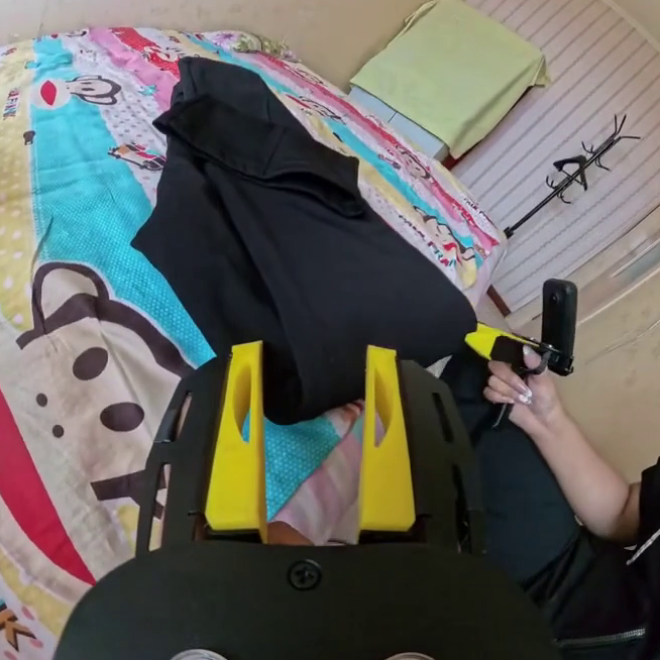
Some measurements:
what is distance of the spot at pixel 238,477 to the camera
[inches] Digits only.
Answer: 2.6
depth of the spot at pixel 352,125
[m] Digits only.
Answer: 0.774
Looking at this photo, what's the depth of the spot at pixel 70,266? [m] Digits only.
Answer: 0.152
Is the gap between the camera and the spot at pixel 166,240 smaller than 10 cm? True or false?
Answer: False
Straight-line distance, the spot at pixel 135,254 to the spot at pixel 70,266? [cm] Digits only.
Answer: 5.4
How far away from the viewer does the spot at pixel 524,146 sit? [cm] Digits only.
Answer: 157.7
